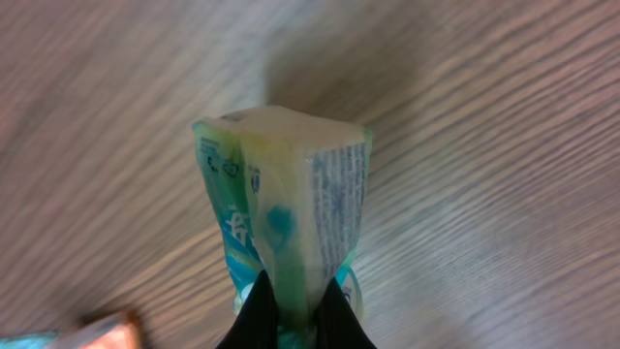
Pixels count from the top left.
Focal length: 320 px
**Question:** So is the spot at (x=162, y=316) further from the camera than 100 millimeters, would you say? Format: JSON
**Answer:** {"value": true}

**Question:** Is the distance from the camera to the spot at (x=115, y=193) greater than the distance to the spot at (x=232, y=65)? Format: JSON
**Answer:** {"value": true}

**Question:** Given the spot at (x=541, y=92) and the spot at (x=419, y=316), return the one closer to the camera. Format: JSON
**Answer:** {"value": "spot at (x=541, y=92)"}

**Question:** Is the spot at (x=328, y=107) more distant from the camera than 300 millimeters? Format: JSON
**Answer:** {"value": false}

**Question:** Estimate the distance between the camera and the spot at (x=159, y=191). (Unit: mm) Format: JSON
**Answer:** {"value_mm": 194}

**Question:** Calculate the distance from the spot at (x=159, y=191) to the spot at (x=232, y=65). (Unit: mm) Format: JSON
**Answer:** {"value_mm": 90}

